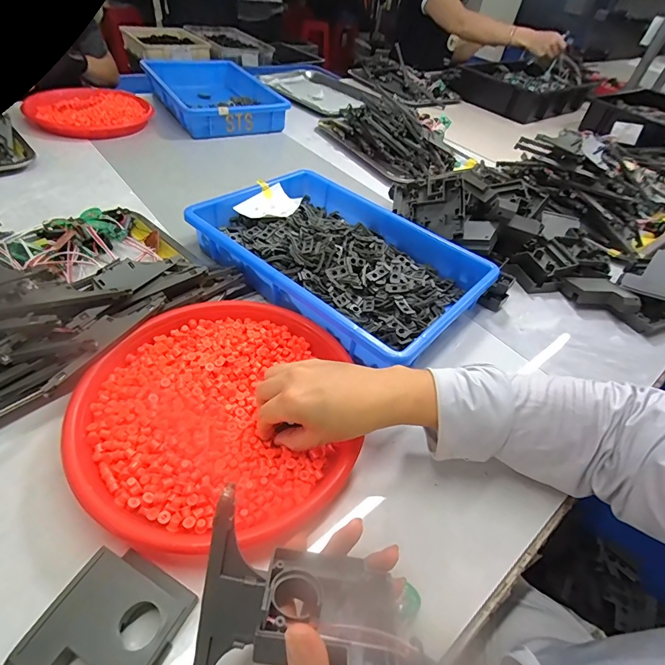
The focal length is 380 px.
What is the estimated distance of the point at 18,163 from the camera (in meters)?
0.648

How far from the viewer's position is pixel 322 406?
0.297 metres

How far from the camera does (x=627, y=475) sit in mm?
282

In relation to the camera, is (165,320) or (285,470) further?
(165,320)

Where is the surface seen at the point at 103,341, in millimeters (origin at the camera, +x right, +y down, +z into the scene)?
(-220, 9, 364)

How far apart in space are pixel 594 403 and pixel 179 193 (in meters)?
0.678

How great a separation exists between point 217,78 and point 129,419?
1096 mm

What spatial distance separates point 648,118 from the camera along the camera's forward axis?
3.803ft

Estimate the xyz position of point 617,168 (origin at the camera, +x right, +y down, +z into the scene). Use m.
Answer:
(0.504, -0.291, 0.671)

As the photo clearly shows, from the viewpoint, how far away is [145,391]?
353 mm

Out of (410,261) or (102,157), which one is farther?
(102,157)

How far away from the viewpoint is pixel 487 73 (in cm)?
131.3

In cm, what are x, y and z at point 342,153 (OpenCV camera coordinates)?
(2.4, -41.5, 87.6)

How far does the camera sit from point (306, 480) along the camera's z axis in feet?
1.064

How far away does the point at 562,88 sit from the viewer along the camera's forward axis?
4.668ft

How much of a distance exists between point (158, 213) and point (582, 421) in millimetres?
634

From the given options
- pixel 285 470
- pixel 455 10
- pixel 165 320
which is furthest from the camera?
pixel 455 10

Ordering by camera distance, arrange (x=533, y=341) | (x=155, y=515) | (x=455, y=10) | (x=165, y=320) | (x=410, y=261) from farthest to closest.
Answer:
(x=455, y=10) > (x=410, y=261) > (x=533, y=341) > (x=165, y=320) > (x=155, y=515)

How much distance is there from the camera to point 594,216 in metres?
0.692

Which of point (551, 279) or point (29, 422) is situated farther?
point (551, 279)

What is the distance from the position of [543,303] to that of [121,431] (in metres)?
0.573

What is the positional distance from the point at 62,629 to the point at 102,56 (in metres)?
1.374

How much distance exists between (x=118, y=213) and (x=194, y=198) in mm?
161
